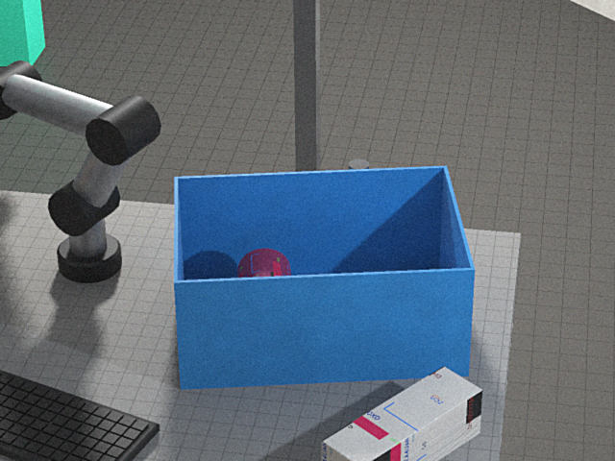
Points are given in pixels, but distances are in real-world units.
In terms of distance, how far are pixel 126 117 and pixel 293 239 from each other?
1.032ft

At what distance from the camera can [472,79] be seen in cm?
465.8

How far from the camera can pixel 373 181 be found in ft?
7.36

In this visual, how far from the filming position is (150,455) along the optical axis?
6.516 feet

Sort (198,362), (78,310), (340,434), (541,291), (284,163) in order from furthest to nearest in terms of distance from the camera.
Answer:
1. (284,163)
2. (541,291)
3. (78,310)
4. (198,362)
5. (340,434)

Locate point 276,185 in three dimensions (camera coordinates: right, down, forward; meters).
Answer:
(-0.044, -0.062, 2.235)

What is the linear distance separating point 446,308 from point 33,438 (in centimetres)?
54.6

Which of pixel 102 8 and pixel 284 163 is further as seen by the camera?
pixel 102 8

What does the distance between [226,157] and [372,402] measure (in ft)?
7.48

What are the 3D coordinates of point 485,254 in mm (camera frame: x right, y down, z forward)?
(262, 36, 2358)

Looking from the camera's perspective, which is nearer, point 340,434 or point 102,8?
point 340,434

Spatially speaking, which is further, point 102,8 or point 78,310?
point 102,8

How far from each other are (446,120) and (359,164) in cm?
215.1

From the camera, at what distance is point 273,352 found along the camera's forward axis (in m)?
2.07

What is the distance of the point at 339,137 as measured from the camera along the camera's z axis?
4.37 m

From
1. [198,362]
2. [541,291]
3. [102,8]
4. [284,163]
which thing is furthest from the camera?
[102,8]

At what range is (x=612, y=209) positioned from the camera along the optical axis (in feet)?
13.29

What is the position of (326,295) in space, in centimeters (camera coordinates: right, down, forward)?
(2.4, 8.2, 202.9)

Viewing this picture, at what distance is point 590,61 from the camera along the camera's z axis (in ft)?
15.57

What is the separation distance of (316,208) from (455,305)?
0.30m

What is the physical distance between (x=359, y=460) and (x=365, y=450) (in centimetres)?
1.8

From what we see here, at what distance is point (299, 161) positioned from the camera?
160.33 inches

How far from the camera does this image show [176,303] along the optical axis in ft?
6.63
